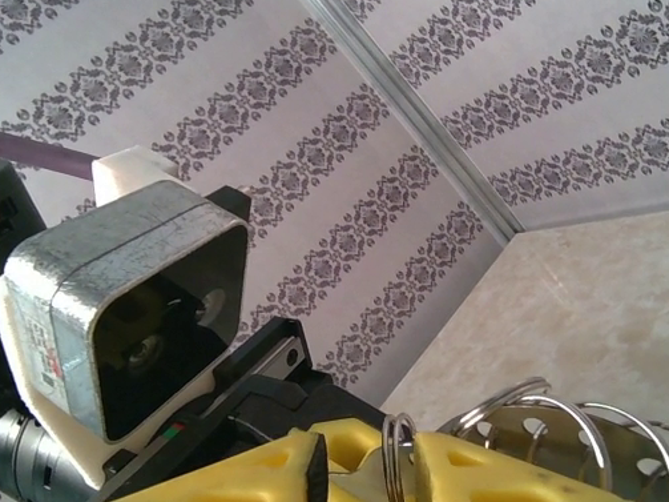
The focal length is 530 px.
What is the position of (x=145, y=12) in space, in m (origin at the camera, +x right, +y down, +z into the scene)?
(-0.270, -0.341, 0.767)

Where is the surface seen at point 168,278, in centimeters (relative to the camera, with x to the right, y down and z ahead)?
(-3.1, 0.5, 10.0)

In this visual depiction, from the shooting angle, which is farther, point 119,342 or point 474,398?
point 474,398

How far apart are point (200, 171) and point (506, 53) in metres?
0.460

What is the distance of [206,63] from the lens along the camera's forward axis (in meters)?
0.793

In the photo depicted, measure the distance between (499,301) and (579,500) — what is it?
2.439 ft

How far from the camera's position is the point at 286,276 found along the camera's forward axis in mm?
815

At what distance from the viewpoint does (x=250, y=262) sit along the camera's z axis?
0.795 m

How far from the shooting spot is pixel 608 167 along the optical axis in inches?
27.74

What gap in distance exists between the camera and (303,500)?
0.072 metres

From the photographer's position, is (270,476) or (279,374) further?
(279,374)

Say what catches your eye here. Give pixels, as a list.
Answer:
- split ring (395, 484)

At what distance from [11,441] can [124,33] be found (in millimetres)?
709

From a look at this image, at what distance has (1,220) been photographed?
16.2 cm

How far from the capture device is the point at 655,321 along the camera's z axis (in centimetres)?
51.3

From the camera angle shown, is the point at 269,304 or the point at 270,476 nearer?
the point at 270,476

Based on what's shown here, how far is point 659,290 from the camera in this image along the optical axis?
54.1 centimetres

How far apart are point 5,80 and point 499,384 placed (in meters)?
0.736
